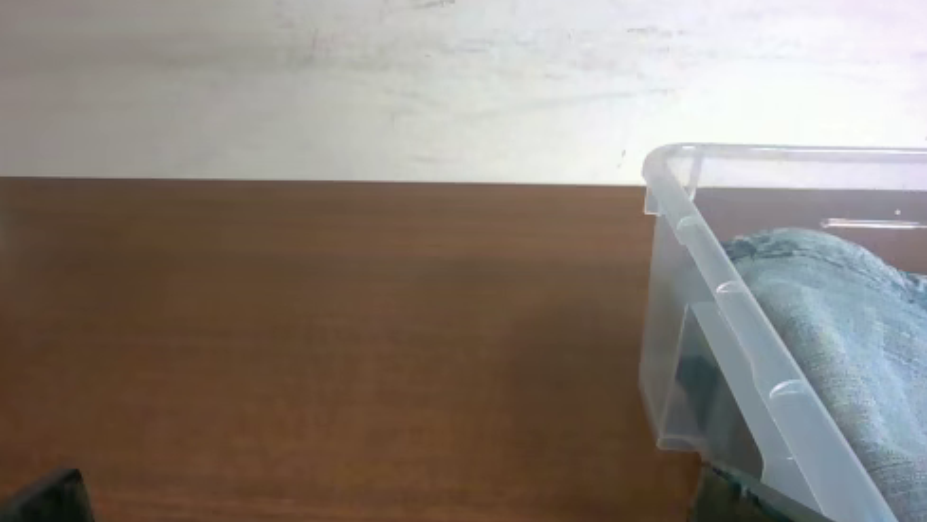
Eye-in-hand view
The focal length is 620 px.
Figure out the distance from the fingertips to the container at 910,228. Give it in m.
roughly 0.365 metres
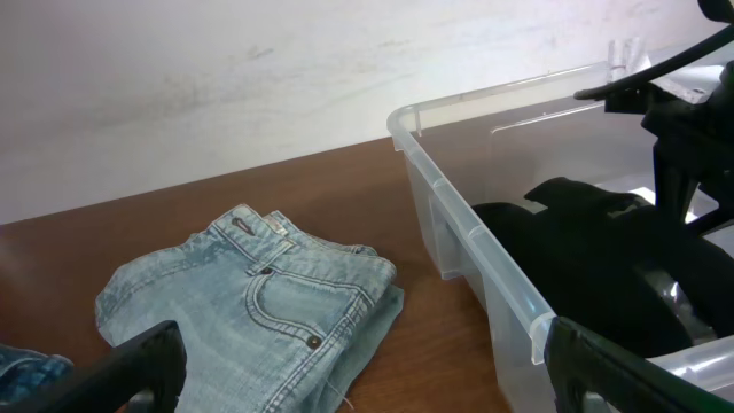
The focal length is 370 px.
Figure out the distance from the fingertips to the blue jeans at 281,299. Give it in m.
roughly 0.220 metres
